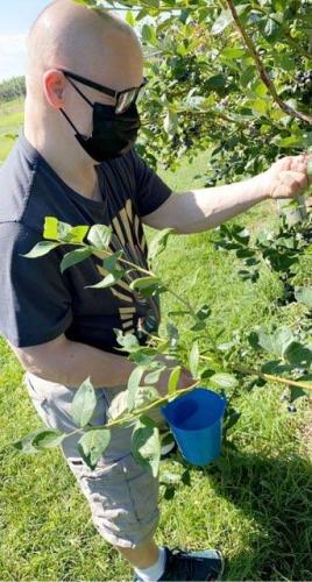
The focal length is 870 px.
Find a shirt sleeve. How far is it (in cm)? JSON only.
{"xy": [148, 186], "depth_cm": 190.8}
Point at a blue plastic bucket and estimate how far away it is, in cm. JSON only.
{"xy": [197, 424], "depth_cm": 168.3}
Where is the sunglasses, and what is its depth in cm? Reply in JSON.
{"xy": [118, 94], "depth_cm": 163.2}
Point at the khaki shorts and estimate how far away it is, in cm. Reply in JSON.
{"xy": [112, 472], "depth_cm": 175.3}
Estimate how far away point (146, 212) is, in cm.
193.1
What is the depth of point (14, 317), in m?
1.52
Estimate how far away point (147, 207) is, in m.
1.92
